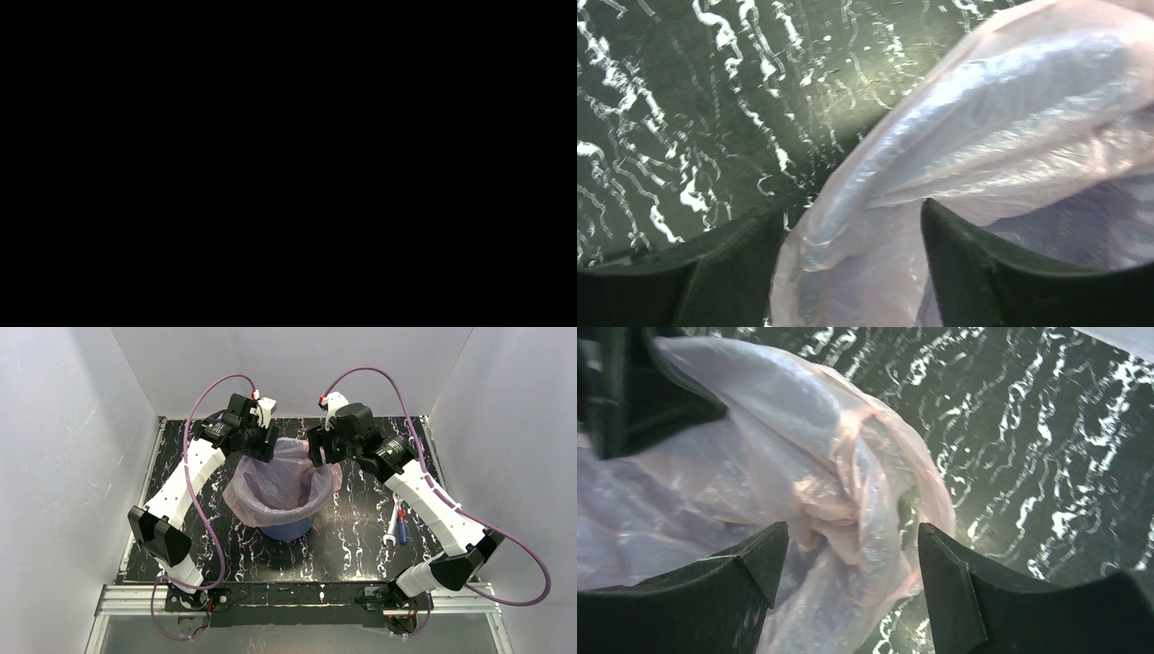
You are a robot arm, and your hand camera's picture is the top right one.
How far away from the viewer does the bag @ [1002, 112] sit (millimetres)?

121 mm

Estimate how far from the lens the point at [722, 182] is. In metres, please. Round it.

0.38 m

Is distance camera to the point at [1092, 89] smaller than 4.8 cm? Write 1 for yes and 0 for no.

0

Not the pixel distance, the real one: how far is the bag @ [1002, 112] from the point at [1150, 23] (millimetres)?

59 mm

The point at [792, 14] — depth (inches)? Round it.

14 in

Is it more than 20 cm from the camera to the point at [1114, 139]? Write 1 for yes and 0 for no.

0

